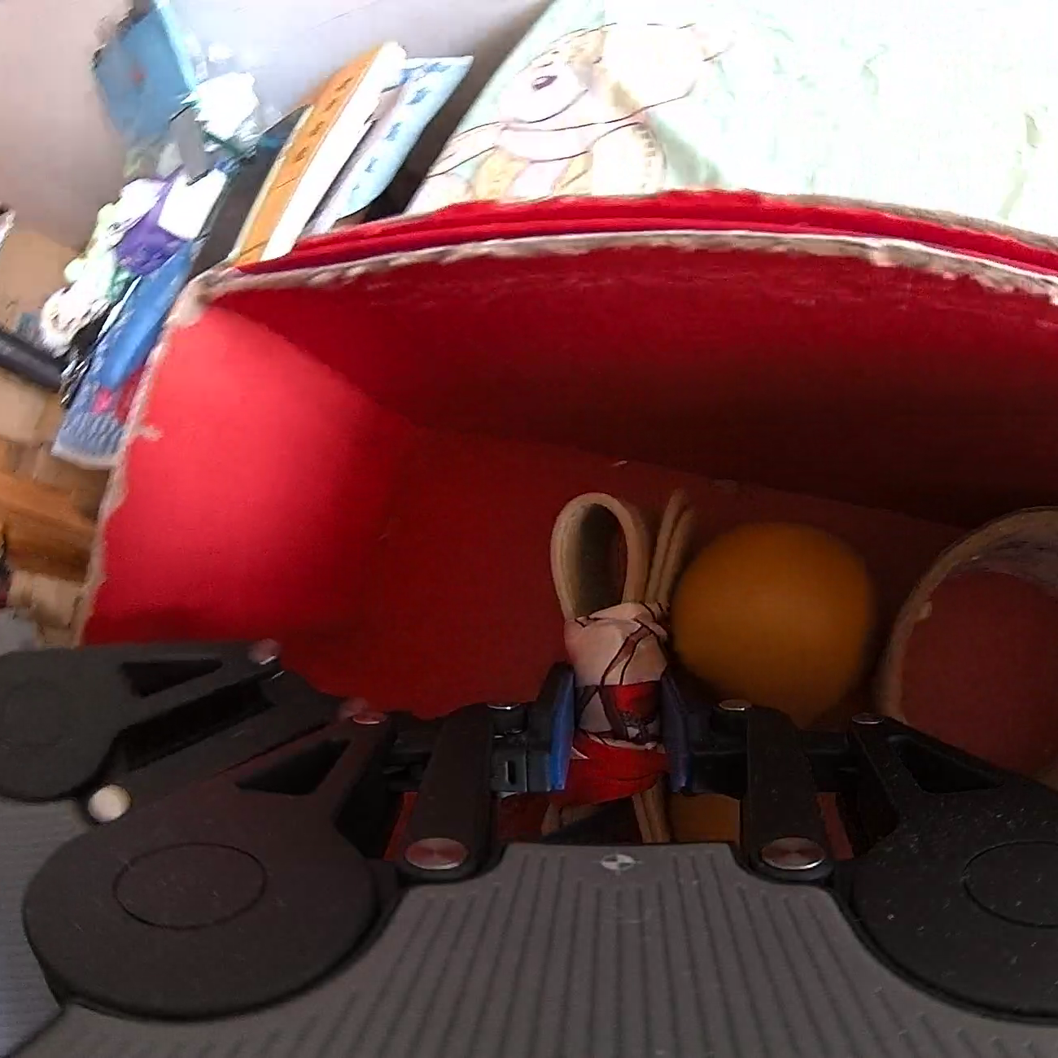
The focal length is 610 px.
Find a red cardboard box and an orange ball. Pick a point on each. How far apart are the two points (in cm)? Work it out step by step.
Red cardboard box: at (700, 351), depth ≈ 12.0 cm
Orange ball: at (773, 619), depth ≈ 13.8 cm
Difference in the image plane ≈ 6.1 cm
Depth difference = 13.8 - 12.0 = 1.8 cm
Total distance = √(difference in the image plane² + depth difference²) = √(6.1² + 1.8²) = 6.4 cm
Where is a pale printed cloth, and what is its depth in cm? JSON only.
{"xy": [863, 98], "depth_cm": 23.3}
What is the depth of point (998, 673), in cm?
15.8
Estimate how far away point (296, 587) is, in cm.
21.0
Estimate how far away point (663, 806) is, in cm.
12.9
